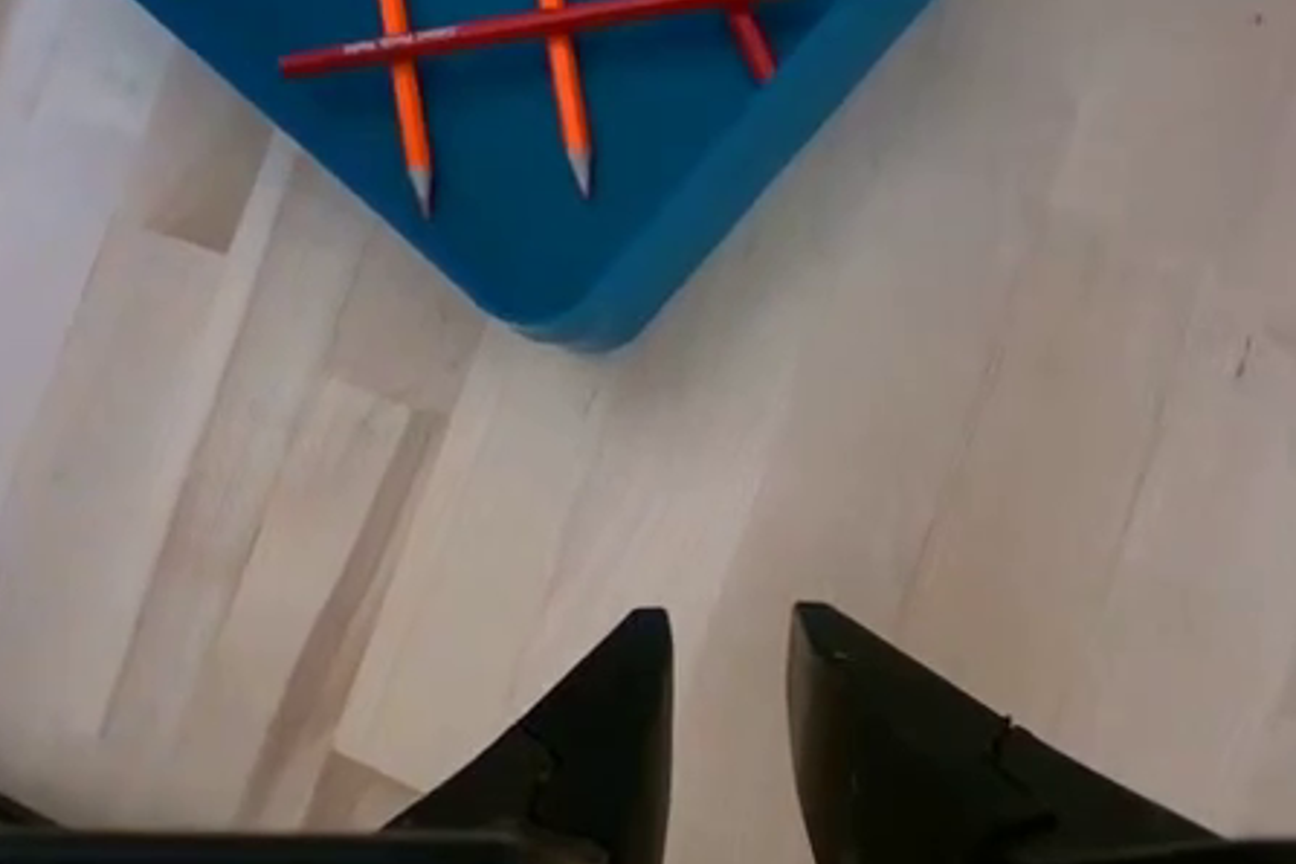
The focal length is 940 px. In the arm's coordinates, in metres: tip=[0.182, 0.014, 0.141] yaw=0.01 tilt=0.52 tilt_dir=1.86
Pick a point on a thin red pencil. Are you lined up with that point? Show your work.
Thin red pencil: at (752, 53)
Going straight down, the gripper lands at: (749, 642)
Error right in the picture ≈ 0.006 m
Error up in the picture ≈ 0.170 m
Picture right, in the arm's axes = (cos(yaw), sin(yaw)) = (cos(0.01), sin(0.01)) = (1.000, 0.010)
Picture up, in the arm's axes = (-sin(yaw), cos(yaw)) = (-0.010, 1.000)
Move = error right × picture right + error up × picture up = 0.006 × (1.000, 0.010) + 0.170 × (-0.010, 1.000) = (0.004, 0.170) m
New position = tip + move = (0.182, 0.014) + (0.004, 0.170) = (0.186, 0.184) m
Length of the move = √(0.004² + 0.170²) = 0.170 m
Lined up (within 0.02 m)? 0.170 ≥ 0.02, so no
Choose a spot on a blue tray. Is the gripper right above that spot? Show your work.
Blue tray: at (572, 265)
Going straight down, the gripper lands at: (749, 642)
Error right in the picture ≈ -0.050 m
Error up in the picture ≈ 0.112 m
Picture right, in the arm's axes = (cos(yaw), sin(yaw)) = (cos(0.01), sin(0.01)) = (1.000, 0.010)
Picture up, in the arm's axes = (-sin(yaw), cos(yaw)) = (-0.010, 1.000)
Move = error right × picture right + error up × picture up = -0.050 × (1.000, 0.010) + 0.112 × (-0.010, 1.000) = (-0.051, 0.112) m
New position = tip + move = (0.182, 0.014) + (-0.051, 0.112) = (0.131, 0.126) m
Length of the move = √((-0.051)² + 0.112²) = 0.123 m
Lined up (within 0.02 m)? 0.123 ≥ 0.02, so no
